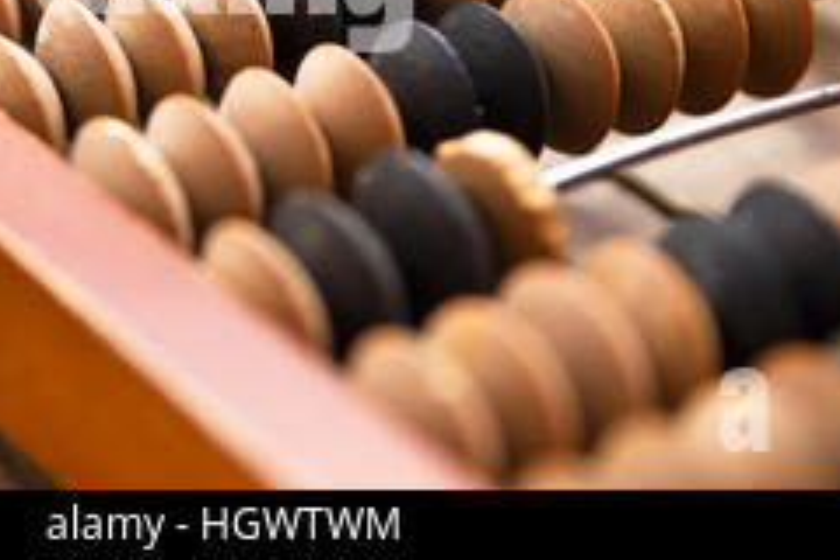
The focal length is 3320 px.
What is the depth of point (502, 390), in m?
0.371
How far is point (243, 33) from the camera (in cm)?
45.1
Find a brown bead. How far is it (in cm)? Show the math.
Position in the image: (586, 341)
Edges: (530, 264), (638, 411)
Span in pixels = √((638 - 530)² + (411 - 264)²) = 182 px
Actual span ≈ 2.1 cm
Distance = focal length · actual span / span in pixels = 3320 · 2.1 / 182 = 38.3 cm
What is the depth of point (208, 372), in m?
0.370
